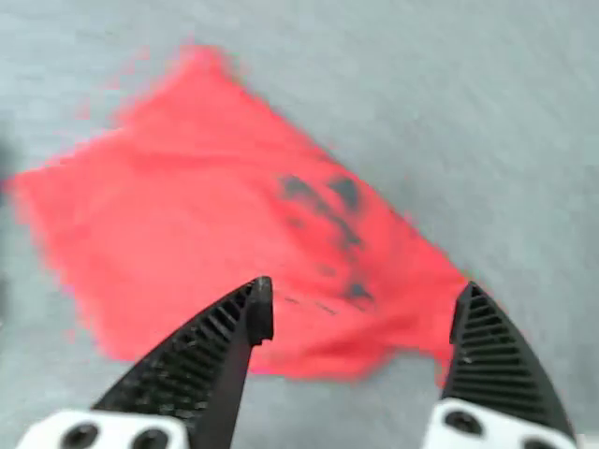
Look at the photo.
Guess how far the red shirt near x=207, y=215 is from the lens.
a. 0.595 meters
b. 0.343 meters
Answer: b. 0.343 meters
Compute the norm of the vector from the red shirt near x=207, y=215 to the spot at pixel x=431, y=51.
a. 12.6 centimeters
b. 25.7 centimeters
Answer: b. 25.7 centimeters
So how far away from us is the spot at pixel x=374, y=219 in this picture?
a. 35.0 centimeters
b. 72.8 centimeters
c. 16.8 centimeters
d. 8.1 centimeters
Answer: a. 35.0 centimeters
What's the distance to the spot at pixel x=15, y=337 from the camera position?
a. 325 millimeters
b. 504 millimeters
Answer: a. 325 millimeters
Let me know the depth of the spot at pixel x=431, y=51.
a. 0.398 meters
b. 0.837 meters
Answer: a. 0.398 meters
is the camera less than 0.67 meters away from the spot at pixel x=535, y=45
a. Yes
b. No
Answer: a. Yes
